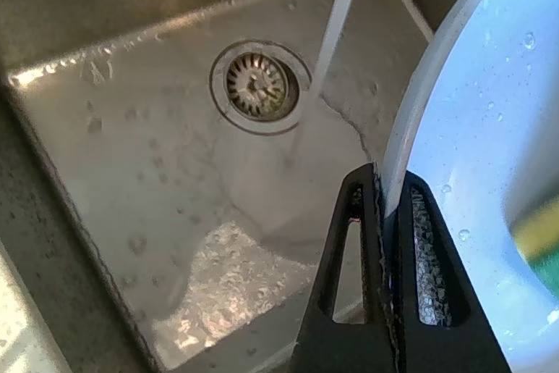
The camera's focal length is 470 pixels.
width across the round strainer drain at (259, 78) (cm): 10.2
